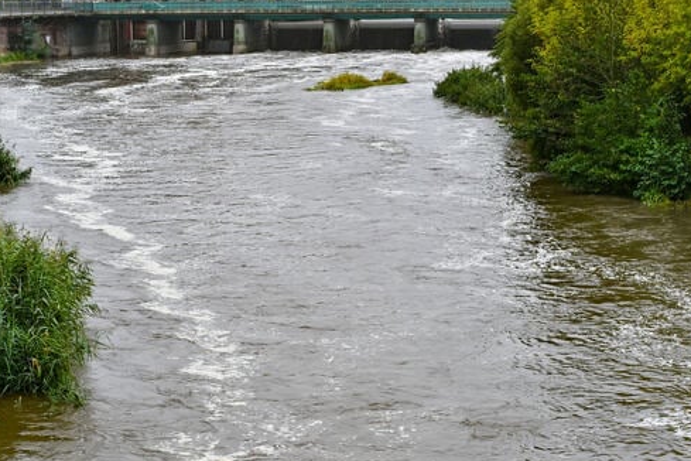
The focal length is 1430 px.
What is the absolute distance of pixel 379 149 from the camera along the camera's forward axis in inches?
1533

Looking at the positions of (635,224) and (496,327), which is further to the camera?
(635,224)

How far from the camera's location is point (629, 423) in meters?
15.3

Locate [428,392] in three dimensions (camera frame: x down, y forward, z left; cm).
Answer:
(187, 1651, -96)

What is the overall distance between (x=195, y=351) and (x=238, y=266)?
5185 mm

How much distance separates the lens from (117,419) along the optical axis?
15.6m

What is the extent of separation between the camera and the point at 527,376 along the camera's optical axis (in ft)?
56.4

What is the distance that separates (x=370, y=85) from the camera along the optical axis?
64287 millimetres

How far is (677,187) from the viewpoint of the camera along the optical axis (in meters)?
29.8

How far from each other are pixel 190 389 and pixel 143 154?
22445 mm

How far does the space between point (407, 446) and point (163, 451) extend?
2487 millimetres

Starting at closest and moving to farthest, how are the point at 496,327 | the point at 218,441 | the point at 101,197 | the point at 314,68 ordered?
1. the point at 218,441
2. the point at 496,327
3. the point at 101,197
4. the point at 314,68

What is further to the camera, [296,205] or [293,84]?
[293,84]

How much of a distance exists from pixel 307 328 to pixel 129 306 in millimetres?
2849

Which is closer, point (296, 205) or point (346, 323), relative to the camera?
point (346, 323)

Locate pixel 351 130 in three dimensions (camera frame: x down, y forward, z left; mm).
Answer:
(-3066, 44078, -177)

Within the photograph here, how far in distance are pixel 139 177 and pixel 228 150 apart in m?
5.35

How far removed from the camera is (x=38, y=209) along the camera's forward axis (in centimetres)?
2900

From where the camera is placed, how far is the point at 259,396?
1633 centimetres

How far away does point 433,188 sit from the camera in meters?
31.9

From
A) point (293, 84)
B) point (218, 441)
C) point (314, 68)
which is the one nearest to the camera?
point (218, 441)

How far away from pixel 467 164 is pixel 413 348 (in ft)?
60.2

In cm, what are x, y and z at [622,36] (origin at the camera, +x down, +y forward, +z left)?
(-452, 3302, -643)
